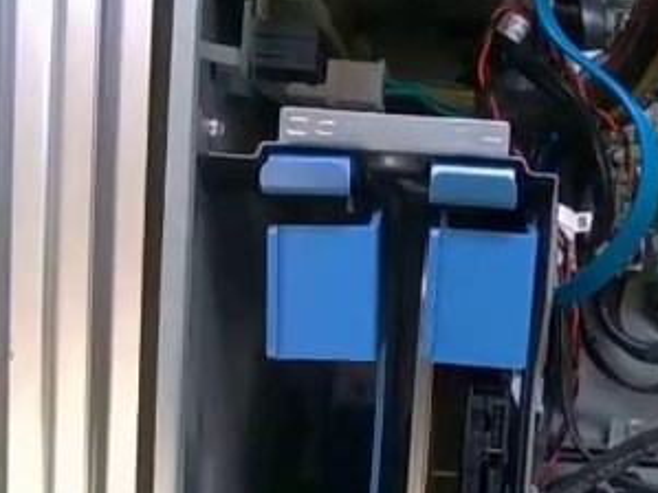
farther object (pixel (x=60, y=359) | pixel (x=333, y=234)): pixel (x=60, y=359)
pixel (x=298, y=227) range from camera: 170 mm
depth reading for pixel (x=511, y=212): 170 mm
3D distance between pixel (x=298, y=227) and pixel (x=571, y=177): 105 mm
range offset pixel (x=571, y=177) behind pixel (x=291, y=238): 73 mm
pixel (x=397, y=386) camera distance: 188 mm
distance from pixel (x=291, y=238) to pixel (x=511, y=212): 43 mm
Euclidean distance pixel (x=60, y=359) to pixel (x=397, y=386): 196 mm
